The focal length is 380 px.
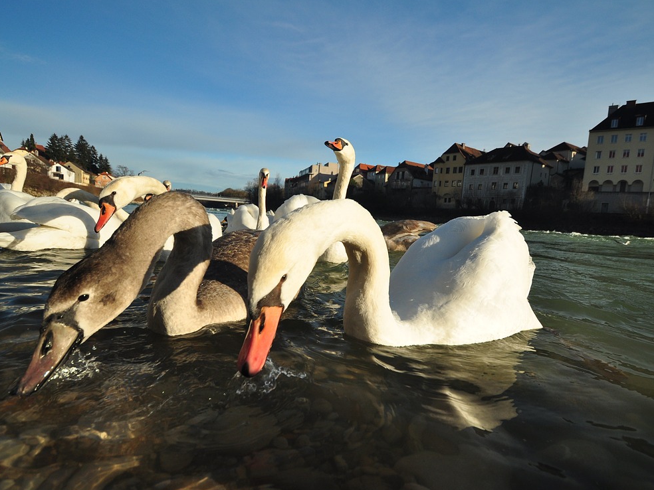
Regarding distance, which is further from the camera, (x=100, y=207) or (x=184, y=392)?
(x=100, y=207)

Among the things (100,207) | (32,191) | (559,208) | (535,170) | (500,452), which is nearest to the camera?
(500,452)

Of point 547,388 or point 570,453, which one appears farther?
point 547,388

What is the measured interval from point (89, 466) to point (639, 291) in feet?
24.6

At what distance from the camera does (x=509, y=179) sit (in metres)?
54.4

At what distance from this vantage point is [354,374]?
2.62 metres

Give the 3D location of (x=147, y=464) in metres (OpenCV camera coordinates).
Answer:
(-0.78, 0.96, 1.69)

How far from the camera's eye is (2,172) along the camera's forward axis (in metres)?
38.2

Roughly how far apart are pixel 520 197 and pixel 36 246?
182ft

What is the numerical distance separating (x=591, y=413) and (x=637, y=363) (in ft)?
4.06

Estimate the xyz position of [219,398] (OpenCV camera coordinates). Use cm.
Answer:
(-62, 89, 223)

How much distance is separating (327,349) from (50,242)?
6248 millimetres

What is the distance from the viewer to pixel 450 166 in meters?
63.7

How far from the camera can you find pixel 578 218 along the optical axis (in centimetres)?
3645

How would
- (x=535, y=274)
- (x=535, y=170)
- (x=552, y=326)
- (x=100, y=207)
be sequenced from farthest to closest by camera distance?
(x=535, y=170)
(x=535, y=274)
(x=100, y=207)
(x=552, y=326)

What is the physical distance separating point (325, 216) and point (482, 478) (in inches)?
60.4

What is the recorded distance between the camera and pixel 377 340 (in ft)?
9.78

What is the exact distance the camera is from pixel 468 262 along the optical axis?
3.47m

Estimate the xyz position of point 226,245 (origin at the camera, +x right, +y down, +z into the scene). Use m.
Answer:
(-1.25, 0.01, 4.84)

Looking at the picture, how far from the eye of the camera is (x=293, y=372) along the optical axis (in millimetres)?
2605

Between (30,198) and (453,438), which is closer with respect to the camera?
(453,438)

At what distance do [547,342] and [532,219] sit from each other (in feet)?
136

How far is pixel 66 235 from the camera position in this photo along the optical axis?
702cm
